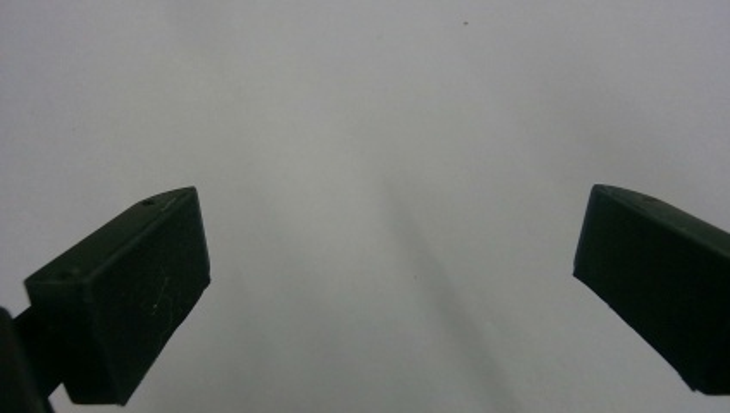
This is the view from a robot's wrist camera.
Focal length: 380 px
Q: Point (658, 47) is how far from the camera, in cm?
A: 21
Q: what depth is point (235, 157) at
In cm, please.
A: 20
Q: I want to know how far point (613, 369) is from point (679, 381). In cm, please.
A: 3
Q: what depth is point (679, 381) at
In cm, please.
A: 16
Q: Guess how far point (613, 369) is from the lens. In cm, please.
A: 17
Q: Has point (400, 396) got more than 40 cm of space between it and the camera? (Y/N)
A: N
